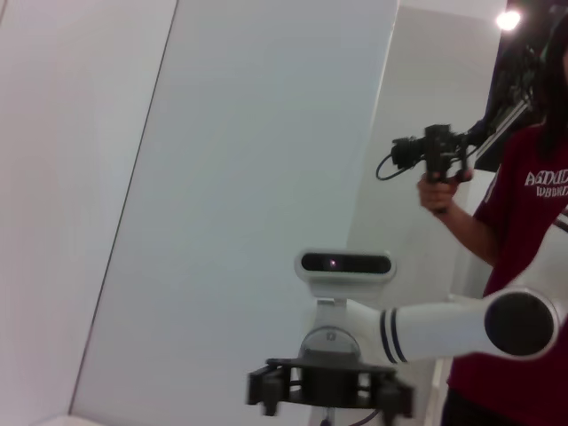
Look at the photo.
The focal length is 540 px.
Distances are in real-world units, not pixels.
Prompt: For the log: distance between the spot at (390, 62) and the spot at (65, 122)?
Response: Looks like 155.1 cm.

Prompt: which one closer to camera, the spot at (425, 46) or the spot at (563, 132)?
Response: The spot at (563, 132) is closer to the camera.

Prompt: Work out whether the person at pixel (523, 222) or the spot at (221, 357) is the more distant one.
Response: My answer is the person at pixel (523, 222).

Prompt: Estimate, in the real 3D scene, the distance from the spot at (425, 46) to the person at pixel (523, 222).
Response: Around 114.6 cm.

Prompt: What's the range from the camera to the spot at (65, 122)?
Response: Maybe 73.4 cm.

